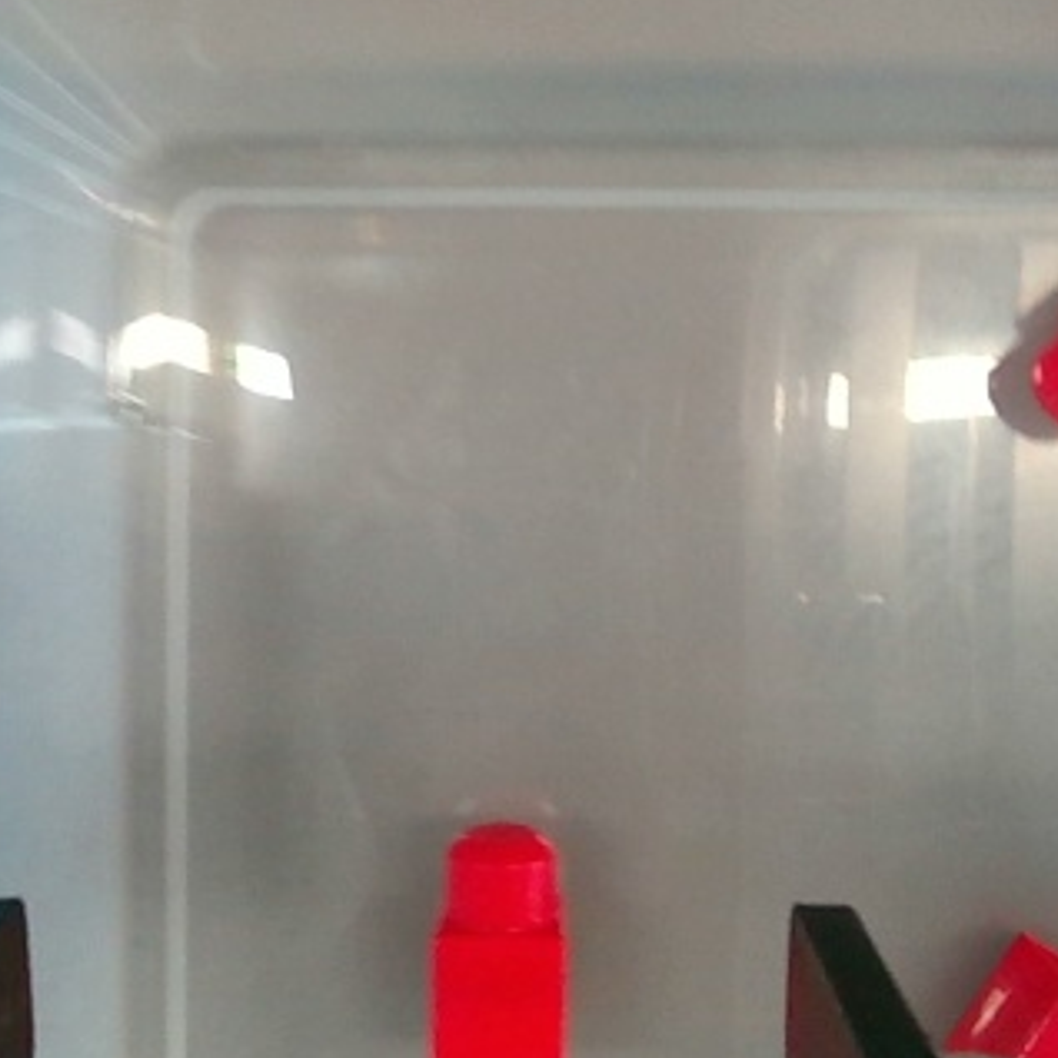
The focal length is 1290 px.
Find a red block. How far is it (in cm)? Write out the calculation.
Position in the image: (500, 963)
Endpoints: (430, 958), (567, 958)
Size in the image = 567 − 430 = 137 px
Real size ≈ 3.1 cm
Distance = focal length × real size / size in the image = 1290 × 3.1 / 137 = 29.2 cm
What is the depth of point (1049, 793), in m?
0.325
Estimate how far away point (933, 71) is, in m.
0.275
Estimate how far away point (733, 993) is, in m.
0.331
